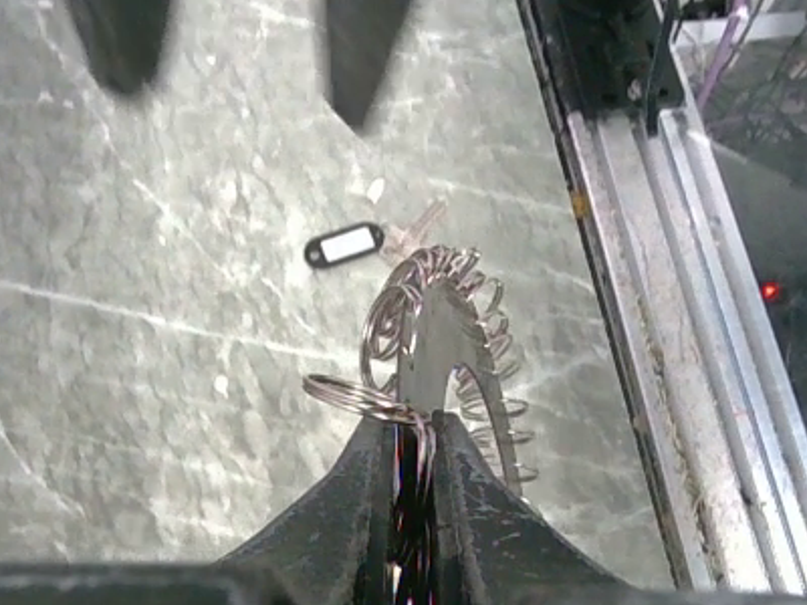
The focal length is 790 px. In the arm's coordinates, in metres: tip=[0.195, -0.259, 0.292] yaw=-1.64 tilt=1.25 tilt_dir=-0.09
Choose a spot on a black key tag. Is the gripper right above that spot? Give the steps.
Black key tag: pixel (358, 240)
Going straight down, the gripper lands at: (432, 431)
Offset right in the picture ≈ -0.034 m
Offset up in the picture ≈ 0.187 m
Picture right, in the arm's axes = (cos(yaw), sin(yaw)) = (cos(-1.64), sin(-1.64)) = (-0.069, -0.998)
Picture up, in the arm's axes = (-sin(yaw), cos(yaw)) = (0.998, -0.069)
Move = offset right × picture right + offset up × picture up = -0.034 × (-0.069, -0.998) + 0.187 × (0.998, -0.069) = (0.189, 0.021) m
Goal = tip + move = (0.195, -0.259) + (0.189, 0.021) = (0.384, -0.238) m
Distance to move = √(0.189² + 0.021²) = 0.190 m
Lined up (within 0.02 m)? 0.190 ≥ 0.02, so no
